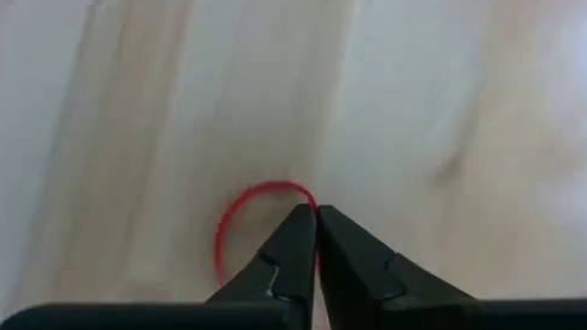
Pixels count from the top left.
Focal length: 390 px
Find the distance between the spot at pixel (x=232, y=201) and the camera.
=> 107 millimetres from the camera.
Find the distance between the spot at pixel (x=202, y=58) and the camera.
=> 105 millimetres from the camera.
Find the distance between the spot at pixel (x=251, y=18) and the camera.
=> 108 millimetres from the camera.
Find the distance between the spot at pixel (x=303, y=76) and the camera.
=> 111 millimetres from the camera.
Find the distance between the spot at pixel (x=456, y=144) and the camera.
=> 120 millimetres from the camera.
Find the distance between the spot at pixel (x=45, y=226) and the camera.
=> 98 millimetres from the camera.
